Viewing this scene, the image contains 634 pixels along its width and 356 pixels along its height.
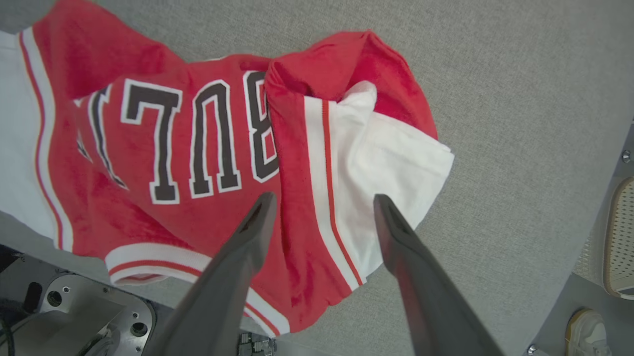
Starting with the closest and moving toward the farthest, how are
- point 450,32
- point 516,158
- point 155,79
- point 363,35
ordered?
point 155,79 < point 363,35 < point 450,32 < point 516,158

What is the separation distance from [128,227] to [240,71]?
0.11m

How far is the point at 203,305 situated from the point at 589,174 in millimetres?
359

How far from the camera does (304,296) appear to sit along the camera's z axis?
17.0 cm

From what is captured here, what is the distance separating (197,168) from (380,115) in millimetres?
110

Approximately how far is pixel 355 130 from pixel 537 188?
20.7 cm

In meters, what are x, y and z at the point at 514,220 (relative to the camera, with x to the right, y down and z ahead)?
(0.183, 0.040, 0.222)

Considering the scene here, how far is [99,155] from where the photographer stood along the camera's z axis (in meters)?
0.12

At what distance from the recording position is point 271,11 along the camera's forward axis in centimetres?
16.6

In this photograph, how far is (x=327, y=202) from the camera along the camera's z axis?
14.9 cm

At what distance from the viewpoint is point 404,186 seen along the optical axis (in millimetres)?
154

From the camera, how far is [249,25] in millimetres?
165

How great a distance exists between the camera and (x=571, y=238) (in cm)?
24.2

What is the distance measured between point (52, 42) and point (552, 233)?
0.42 metres

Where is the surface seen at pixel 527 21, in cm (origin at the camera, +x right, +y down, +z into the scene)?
(18.4, -13.7, 20.4)

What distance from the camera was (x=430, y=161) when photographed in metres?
0.15

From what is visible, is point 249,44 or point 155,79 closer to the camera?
point 155,79

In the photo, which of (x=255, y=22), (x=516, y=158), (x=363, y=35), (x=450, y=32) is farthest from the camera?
(x=516, y=158)

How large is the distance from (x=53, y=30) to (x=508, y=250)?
37.6 centimetres

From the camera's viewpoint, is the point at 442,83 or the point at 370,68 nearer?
the point at 370,68

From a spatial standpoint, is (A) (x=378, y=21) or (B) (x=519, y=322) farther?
(B) (x=519, y=322)

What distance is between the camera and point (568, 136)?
0.23 m

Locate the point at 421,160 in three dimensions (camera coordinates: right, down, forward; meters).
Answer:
(0.065, -0.011, 0.152)
